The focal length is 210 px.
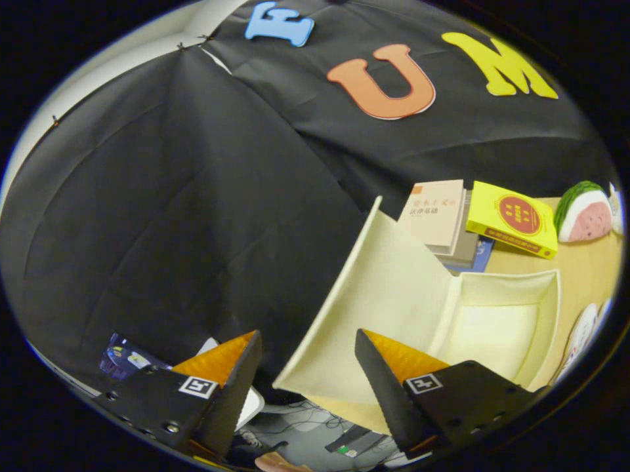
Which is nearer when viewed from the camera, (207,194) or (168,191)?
(168,191)

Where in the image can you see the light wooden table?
[582, 275]

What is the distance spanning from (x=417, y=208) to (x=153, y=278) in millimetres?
927

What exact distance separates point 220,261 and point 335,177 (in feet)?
2.101

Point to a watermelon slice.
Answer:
(585, 213)

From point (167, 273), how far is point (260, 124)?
0.760 meters

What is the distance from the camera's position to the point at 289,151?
0.800 meters

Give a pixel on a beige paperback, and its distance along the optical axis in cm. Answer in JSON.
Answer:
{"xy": [434, 213], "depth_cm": 50.5}

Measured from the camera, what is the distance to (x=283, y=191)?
816 millimetres

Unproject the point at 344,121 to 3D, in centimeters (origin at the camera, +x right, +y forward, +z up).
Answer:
(11.5, 69.2, 50.3)

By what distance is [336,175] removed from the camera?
0.909m

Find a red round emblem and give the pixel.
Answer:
[513,217]

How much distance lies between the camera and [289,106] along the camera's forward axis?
0.732 meters

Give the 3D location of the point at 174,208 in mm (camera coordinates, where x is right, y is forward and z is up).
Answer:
(-502, 629, 114)

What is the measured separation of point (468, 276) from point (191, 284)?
2.797 ft

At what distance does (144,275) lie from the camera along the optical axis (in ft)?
1.847

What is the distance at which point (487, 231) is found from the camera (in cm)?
37.7

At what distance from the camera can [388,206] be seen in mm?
894

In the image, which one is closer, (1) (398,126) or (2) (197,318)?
(1) (398,126)

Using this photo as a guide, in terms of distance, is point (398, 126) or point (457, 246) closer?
point (457, 246)

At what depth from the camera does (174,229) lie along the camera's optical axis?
638 mm
